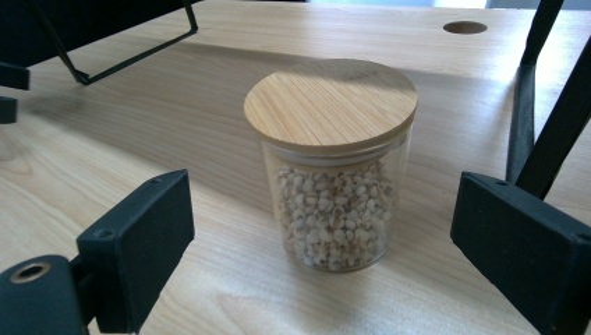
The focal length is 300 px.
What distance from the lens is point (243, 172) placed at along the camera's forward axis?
0.710 ft

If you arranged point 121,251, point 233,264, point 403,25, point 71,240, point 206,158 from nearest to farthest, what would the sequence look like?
point 121,251
point 233,264
point 71,240
point 206,158
point 403,25

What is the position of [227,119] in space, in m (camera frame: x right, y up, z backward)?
(-0.060, 0.043, -0.274)

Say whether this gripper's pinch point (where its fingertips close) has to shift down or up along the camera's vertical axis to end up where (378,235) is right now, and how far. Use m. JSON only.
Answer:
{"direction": "down", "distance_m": 0.025}

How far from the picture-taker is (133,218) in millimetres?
67

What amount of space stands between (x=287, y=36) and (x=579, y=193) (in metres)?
0.36

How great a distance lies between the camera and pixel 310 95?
0.12 metres

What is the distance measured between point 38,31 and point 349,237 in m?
1.34

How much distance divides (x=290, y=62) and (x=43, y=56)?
113.3 centimetres

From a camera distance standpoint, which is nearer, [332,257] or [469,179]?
[469,179]

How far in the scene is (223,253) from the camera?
0.17 meters

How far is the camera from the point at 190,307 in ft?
0.48

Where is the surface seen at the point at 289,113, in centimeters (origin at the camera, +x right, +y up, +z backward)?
(-0.2, 2.0, -11.2)

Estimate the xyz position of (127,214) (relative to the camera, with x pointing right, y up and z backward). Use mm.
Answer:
(-38, -11, -68)

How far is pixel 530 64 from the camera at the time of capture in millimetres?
282

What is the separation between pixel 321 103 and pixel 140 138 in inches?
8.31

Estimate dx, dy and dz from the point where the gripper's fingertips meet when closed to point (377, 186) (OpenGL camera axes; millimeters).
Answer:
(23, -1, -4)

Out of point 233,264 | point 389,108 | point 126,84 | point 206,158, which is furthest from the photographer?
point 126,84

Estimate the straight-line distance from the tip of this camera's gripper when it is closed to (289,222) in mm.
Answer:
36

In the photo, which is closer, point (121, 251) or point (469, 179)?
point (121, 251)

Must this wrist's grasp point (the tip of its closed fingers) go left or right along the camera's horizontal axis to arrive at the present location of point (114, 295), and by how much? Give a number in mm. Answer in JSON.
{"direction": "left", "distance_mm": 46}

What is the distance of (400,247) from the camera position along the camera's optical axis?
158mm

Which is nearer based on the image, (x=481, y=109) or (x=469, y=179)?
(x=469, y=179)

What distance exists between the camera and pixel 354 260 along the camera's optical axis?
0.477 feet

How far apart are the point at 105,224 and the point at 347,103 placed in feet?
0.28

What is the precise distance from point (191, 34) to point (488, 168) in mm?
463

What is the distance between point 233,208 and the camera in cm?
19.1
